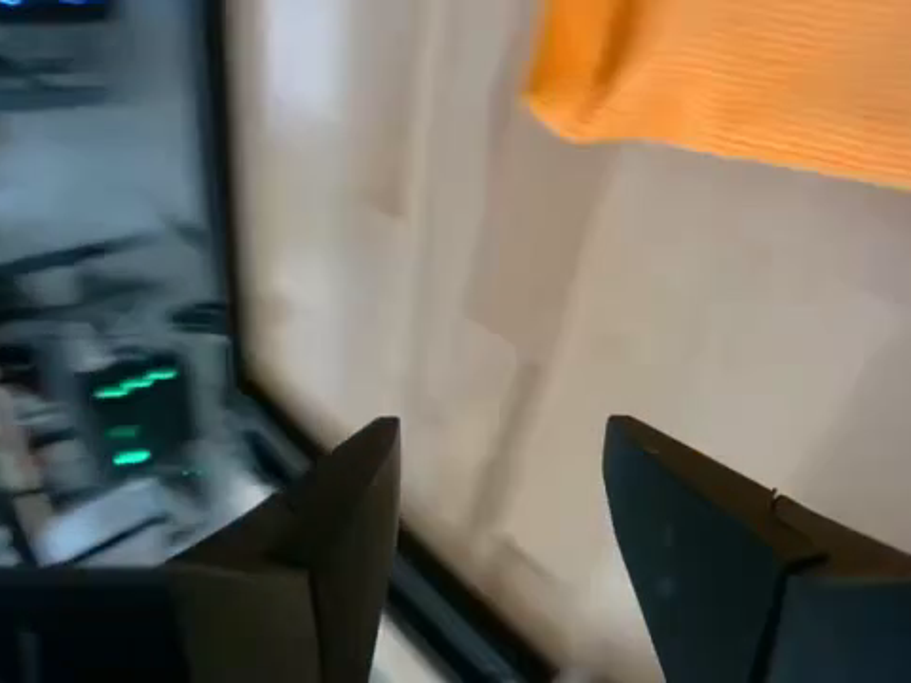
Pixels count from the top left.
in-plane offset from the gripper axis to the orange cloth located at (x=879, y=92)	92 mm to the right, 63 mm up
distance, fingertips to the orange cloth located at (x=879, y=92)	126 mm
